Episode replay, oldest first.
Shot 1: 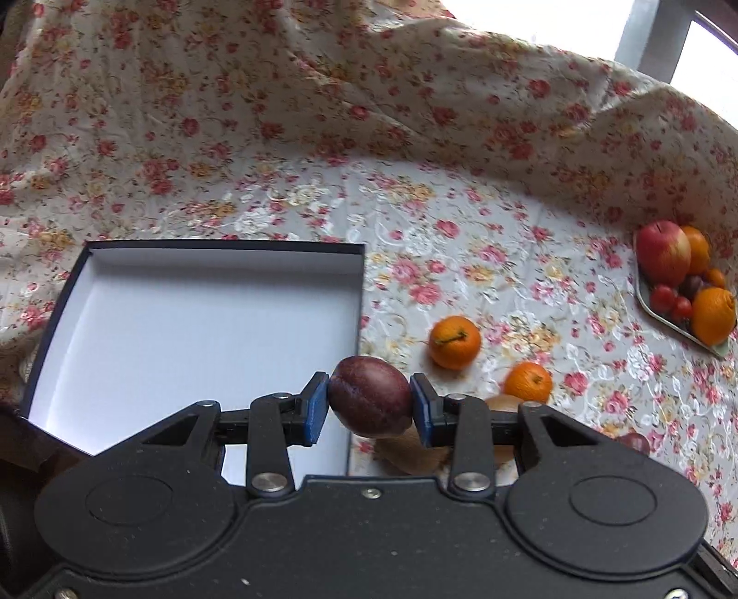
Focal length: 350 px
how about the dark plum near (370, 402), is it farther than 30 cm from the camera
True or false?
false

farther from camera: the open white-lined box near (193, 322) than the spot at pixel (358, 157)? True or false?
false

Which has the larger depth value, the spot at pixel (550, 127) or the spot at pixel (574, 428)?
the spot at pixel (550, 127)

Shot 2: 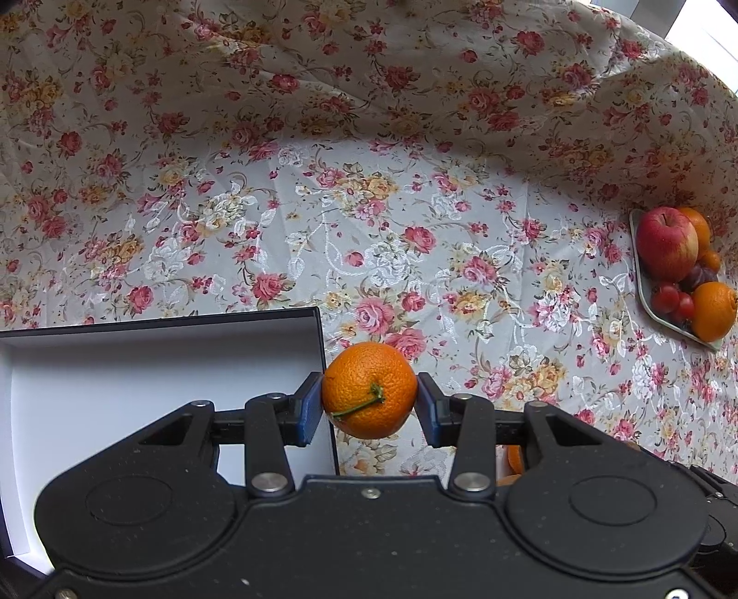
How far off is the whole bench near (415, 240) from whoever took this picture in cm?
around 27.6 cm

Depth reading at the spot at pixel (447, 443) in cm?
around 10.1 cm

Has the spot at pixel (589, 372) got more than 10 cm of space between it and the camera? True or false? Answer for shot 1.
true

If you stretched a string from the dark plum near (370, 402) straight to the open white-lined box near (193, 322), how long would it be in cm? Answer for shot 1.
around 23.2 cm

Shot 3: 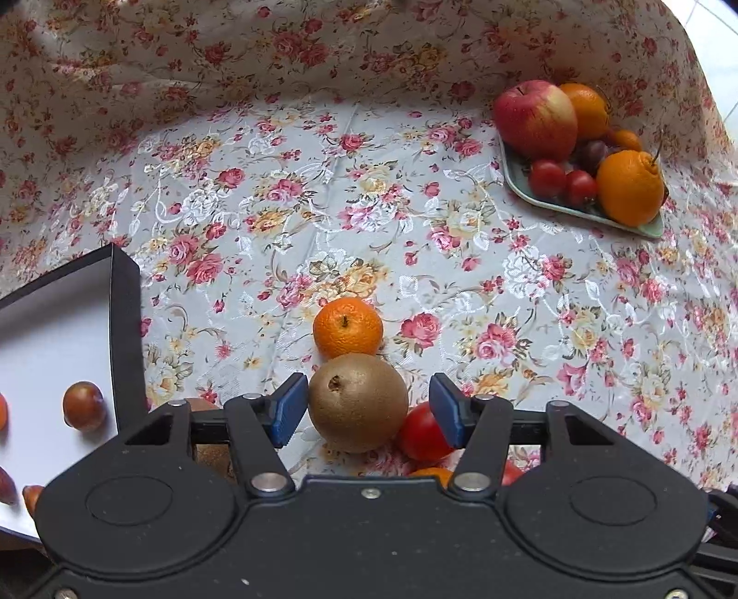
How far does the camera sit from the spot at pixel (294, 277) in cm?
around 23.3 cm

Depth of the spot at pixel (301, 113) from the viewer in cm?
around 30.4 cm

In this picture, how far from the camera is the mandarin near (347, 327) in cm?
around 19.1 cm

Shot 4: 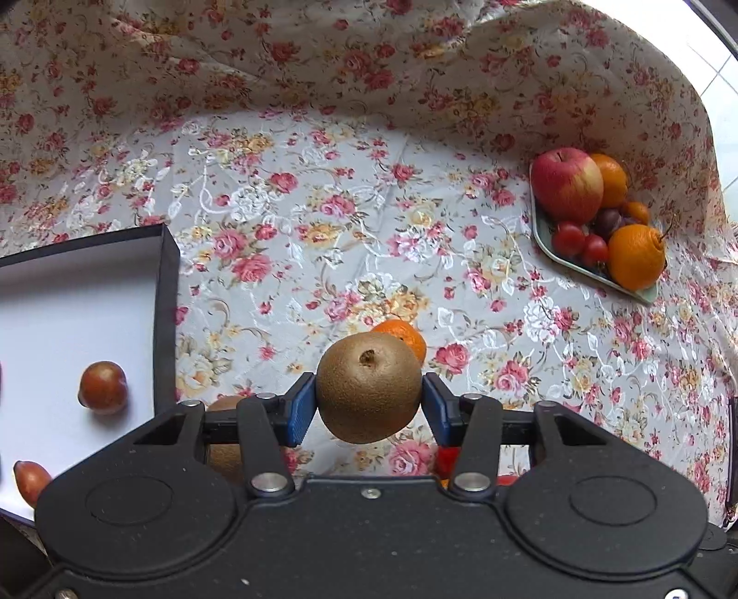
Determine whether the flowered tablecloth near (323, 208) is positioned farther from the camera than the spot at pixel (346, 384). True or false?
true

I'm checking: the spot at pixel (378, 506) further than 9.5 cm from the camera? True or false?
false

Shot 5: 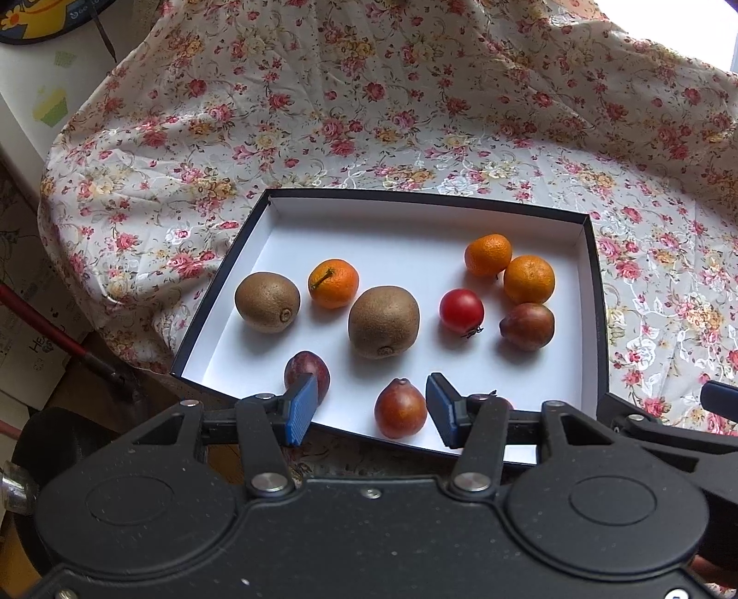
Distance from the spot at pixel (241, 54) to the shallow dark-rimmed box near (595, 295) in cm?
around 47.5 cm

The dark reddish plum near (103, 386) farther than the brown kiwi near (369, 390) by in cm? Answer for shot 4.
around 4.1 cm

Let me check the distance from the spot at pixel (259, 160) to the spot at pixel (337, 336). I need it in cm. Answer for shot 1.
around 28.0 cm

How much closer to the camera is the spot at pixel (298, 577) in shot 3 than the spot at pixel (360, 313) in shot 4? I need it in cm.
21.0 cm

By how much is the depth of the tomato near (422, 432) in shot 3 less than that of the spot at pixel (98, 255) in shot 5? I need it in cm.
13.2 cm

